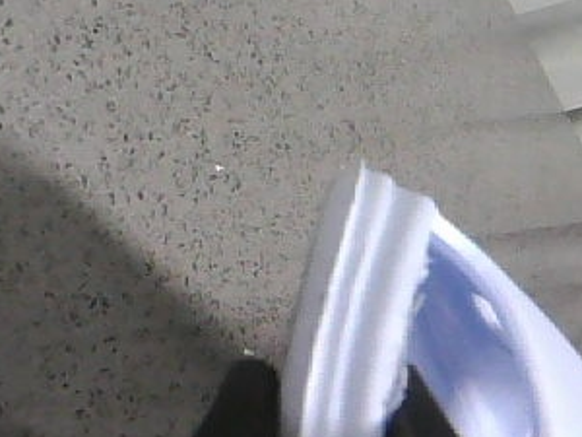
How far apart are pixel column 132, row 255 and pixel column 18, row 331 in real space, point to point?
4.8 cm
How far away does pixel column 18, row 331 sit from the point where this was shot?
23.4 cm
Which is closer to where the photo was taken from, pixel column 515, row 385 or pixel column 132, row 255?
pixel column 515, row 385
what depth is pixel column 113, row 286 at
26.5 cm
nearer the camera? pixel column 567, row 234 or pixel column 482, row 88
pixel column 482, row 88
i need the depth for pixel column 204, row 39
32.0 cm
